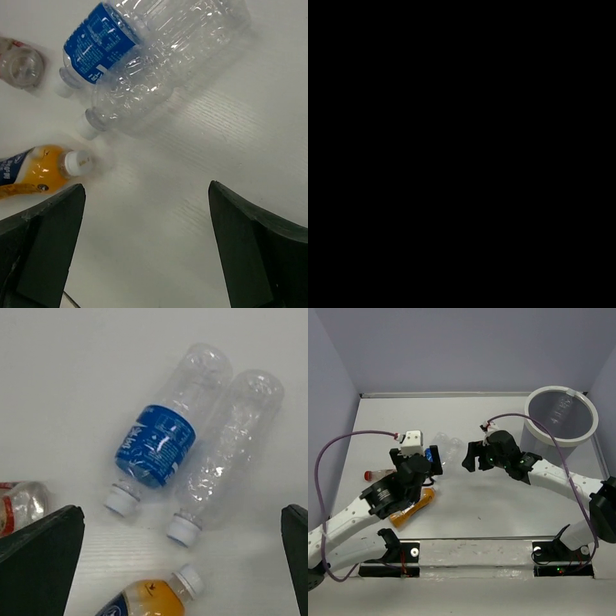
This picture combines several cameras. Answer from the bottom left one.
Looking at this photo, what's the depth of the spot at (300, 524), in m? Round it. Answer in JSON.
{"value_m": 0.12}
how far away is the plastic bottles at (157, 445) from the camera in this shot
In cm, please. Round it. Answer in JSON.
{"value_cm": 35}
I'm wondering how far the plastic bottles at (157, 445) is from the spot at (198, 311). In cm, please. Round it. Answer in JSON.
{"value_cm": 24}
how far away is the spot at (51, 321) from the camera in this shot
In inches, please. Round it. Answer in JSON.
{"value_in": 19}
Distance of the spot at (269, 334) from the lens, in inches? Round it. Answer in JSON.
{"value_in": 19}
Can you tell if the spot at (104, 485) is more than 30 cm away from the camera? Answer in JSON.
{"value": true}
